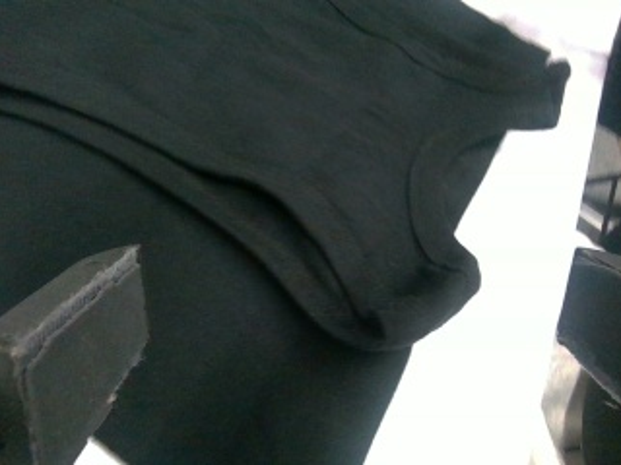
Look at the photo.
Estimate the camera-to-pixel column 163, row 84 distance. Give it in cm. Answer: Pixel column 163, row 84 sits 19.6cm from the camera.
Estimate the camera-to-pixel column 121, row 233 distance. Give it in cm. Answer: Pixel column 121, row 233 sits 15.5cm from the camera.
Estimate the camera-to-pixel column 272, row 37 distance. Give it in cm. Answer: Pixel column 272, row 37 sits 23.5cm from the camera.
